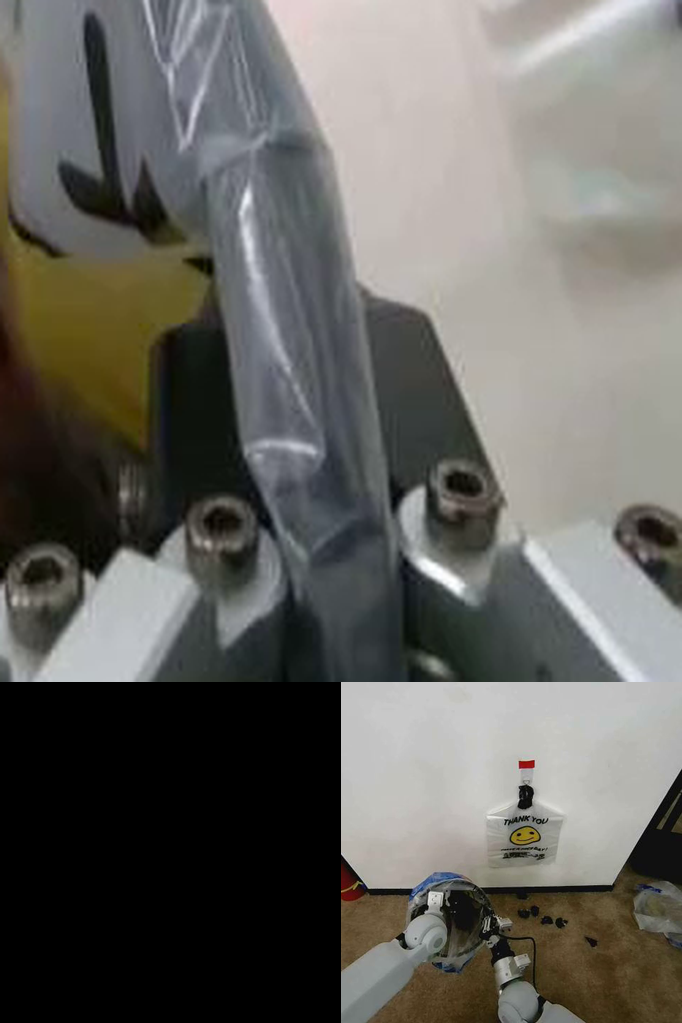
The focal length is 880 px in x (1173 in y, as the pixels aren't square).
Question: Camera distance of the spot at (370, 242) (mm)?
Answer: 440

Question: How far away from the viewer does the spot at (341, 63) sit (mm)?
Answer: 408

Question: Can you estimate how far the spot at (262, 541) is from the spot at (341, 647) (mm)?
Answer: 11

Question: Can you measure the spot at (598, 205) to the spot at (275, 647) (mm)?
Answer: 335

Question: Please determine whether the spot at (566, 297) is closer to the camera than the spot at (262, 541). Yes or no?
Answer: no

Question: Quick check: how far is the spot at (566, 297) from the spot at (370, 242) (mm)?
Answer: 91

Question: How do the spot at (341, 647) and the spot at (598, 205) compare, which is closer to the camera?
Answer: spot at (341, 647)

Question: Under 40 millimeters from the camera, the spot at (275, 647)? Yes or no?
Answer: no

